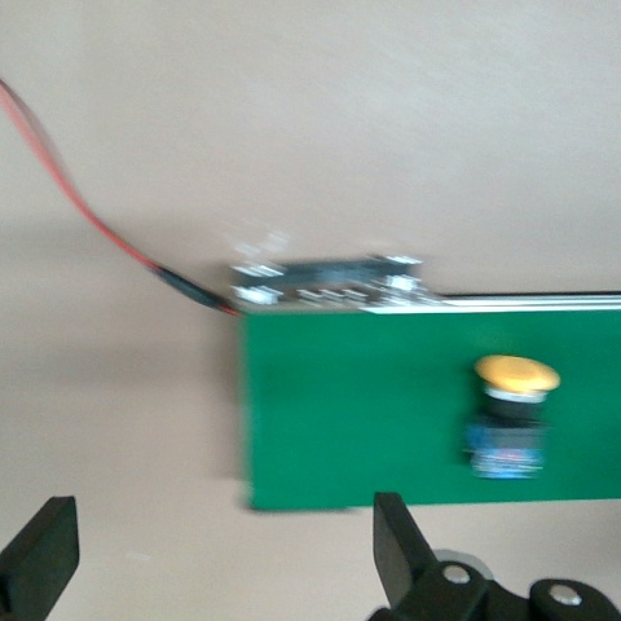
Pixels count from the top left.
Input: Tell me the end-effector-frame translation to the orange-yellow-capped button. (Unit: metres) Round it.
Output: 0.17 right, then 0.01 up, then 0.16 forward
